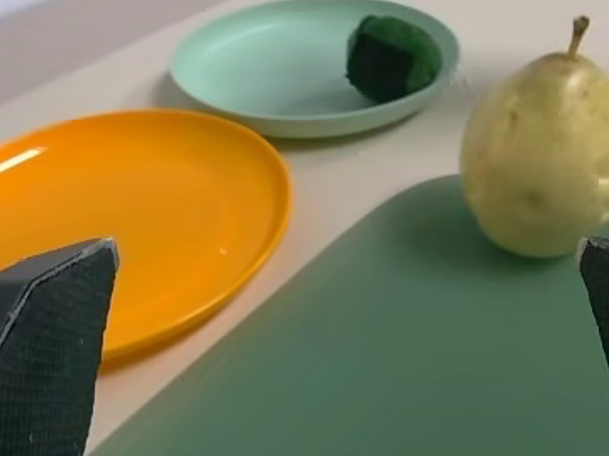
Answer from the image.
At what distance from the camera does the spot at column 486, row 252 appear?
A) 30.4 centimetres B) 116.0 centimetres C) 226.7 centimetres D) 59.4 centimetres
A) 30.4 centimetres
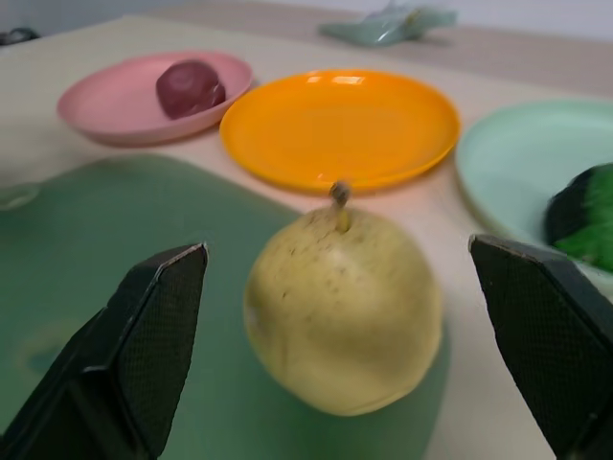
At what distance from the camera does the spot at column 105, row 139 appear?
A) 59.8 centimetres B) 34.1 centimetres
B) 34.1 centimetres
